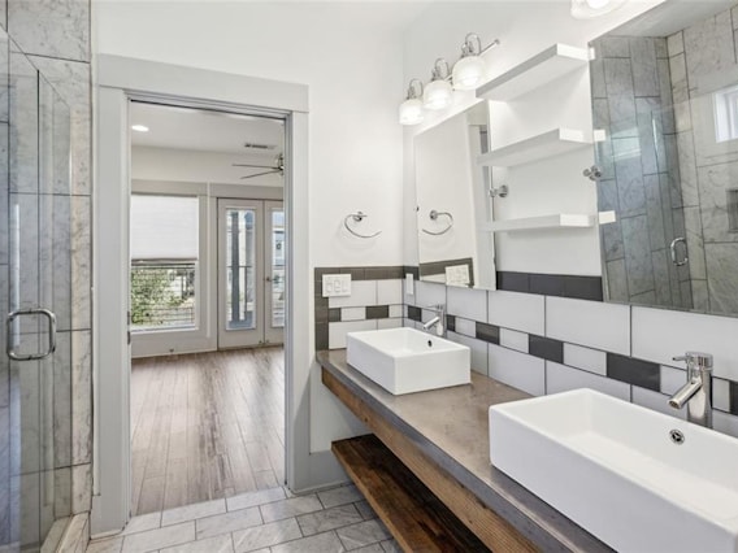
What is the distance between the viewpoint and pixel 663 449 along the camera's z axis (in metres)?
1.01

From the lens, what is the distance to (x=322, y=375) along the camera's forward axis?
226 centimetres

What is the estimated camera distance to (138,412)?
3572 millimetres

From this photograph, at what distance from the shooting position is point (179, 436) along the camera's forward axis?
3094 mm

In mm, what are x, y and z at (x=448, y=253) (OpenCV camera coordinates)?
(396, -112, 2104)

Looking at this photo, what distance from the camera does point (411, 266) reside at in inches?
97.0

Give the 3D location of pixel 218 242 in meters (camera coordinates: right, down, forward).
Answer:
(-1.96, -0.45, 5.67)

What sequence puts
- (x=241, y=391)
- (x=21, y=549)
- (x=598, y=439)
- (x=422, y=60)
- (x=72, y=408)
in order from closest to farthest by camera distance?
(x=598, y=439), (x=21, y=549), (x=72, y=408), (x=422, y=60), (x=241, y=391)

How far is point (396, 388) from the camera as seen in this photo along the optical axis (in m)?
1.60

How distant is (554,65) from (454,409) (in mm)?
1188

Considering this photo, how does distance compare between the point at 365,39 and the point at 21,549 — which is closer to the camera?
the point at 21,549

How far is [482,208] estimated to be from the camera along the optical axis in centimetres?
187

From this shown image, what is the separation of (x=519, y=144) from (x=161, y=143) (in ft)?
15.9

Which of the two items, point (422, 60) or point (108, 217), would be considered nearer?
point (108, 217)

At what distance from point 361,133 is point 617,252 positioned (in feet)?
5.20

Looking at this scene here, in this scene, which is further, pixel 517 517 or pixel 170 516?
pixel 170 516

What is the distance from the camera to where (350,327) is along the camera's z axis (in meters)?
2.40

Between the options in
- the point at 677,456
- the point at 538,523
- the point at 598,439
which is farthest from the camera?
the point at 598,439

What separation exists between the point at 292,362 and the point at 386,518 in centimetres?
92

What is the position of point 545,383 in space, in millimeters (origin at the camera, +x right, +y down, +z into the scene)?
(641, 390, 1539)

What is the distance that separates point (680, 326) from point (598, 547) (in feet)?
2.10

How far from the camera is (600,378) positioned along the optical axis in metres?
1.32

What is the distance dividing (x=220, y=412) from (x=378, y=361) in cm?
236
